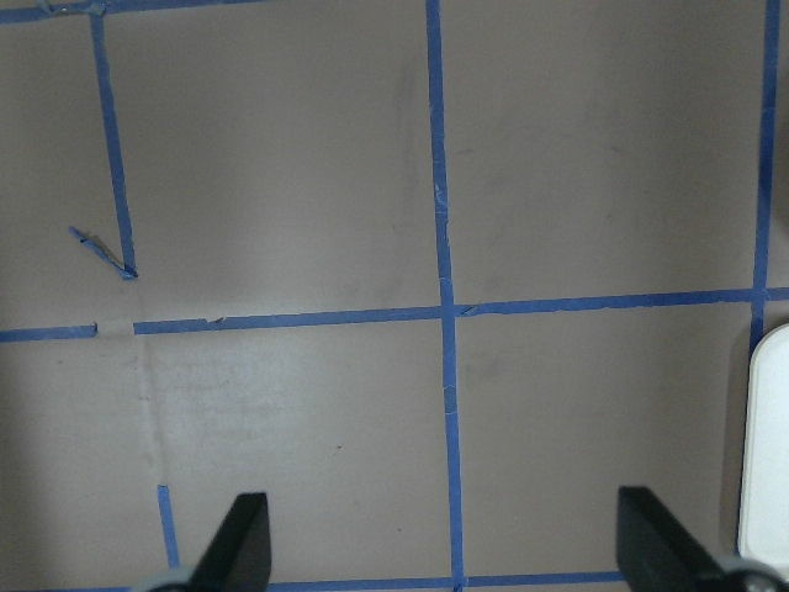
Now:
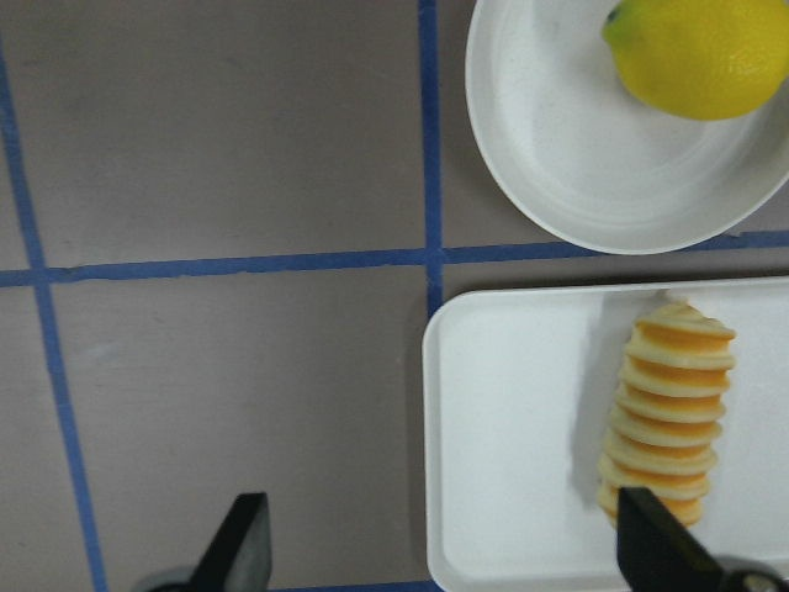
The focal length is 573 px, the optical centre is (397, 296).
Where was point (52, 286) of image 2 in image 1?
[456, 318]
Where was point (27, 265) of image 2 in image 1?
[440, 303]
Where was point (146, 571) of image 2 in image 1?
[493, 555]
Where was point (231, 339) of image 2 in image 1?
[589, 361]
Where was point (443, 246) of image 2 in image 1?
[767, 286]
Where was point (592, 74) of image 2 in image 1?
out of view
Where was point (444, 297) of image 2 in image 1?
[765, 327]
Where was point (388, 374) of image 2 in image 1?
[713, 389]
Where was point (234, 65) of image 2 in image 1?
[618, 152]
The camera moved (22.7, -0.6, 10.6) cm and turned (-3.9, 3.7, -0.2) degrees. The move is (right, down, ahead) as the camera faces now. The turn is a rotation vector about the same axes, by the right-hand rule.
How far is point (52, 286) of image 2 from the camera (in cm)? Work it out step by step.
In image 1: (456, 318)
Lens distortion: small
Corrected for the turn = (456, 318) rotated by (3.9, -3.7, 0.2) degrees = (419, 279)
Parallax in x = 419 - 52 = 367 px
Pixels from centre = 419 - 397 = 22 px
Depth = (focal length * move right - pixels from centre * move ahead) / parallax = (573 * 22.7 - 22 * 10.6) / 367 = (13007.1 - 233.2) / 367 = 12773.9 / 367 = 34.8 cm
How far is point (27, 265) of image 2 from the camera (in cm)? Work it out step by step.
In image 1: (440, 303)
Lens distortion: small
Corrected for the turn = (440, 303) rotated by (3.9, -3.7, 0.2) degrees = (403, 264)
Parallax in x = 403 - 27 = 376 px
Pixels from centre = 403 - 397 = 6 px
Depth = (focal length * move right - pixels from centre * move ahead) / parallax = (573 * 22.7 - 6 * 10.6) / 376 = (13007.1 - 63.6) / 376 = 12943.5 / 376 = 34.4 cm
